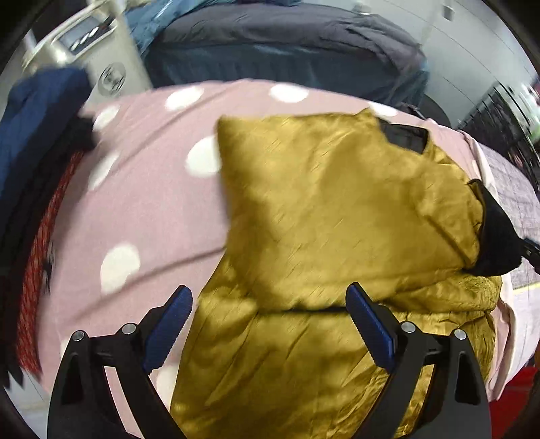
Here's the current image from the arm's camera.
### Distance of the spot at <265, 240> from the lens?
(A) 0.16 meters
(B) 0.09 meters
A

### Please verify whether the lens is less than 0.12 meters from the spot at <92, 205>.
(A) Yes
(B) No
B

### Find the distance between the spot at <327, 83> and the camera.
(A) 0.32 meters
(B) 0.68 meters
B

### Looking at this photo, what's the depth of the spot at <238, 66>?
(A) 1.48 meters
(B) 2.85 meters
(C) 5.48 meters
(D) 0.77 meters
D

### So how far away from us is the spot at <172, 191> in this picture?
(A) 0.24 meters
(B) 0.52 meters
A

